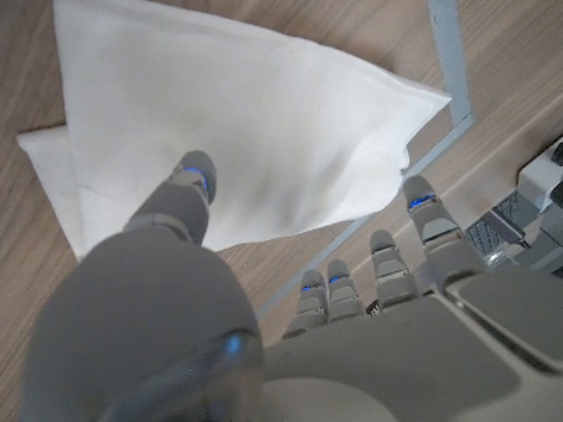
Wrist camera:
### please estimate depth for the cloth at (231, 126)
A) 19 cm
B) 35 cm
A)

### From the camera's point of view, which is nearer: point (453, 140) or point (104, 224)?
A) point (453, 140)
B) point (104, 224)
B)

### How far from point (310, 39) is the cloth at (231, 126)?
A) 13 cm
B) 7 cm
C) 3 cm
B)

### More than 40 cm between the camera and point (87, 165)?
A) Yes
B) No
B)

